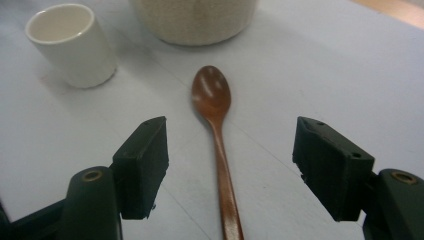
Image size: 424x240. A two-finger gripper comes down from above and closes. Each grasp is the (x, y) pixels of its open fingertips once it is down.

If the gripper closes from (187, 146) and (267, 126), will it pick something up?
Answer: No

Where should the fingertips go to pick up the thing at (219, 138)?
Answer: [[185, 110], [241, 97]]

